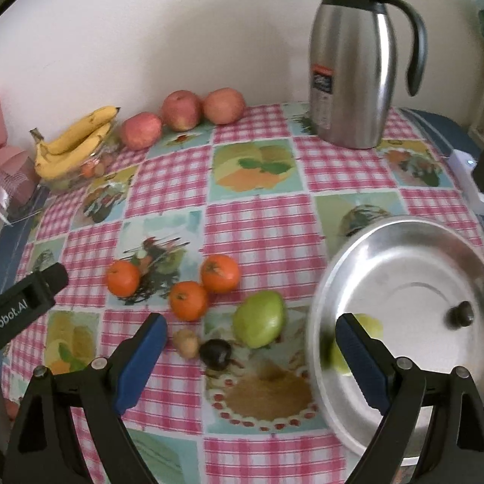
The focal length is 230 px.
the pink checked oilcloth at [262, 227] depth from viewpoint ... 24.7 centimetres
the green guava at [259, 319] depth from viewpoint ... 17.0 centimetres
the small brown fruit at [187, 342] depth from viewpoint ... 17.9 centimetres
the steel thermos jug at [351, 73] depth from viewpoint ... 20.0 centimetres
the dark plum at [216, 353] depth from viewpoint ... 17.4 centimetres
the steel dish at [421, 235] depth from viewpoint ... 19.4 centimetres
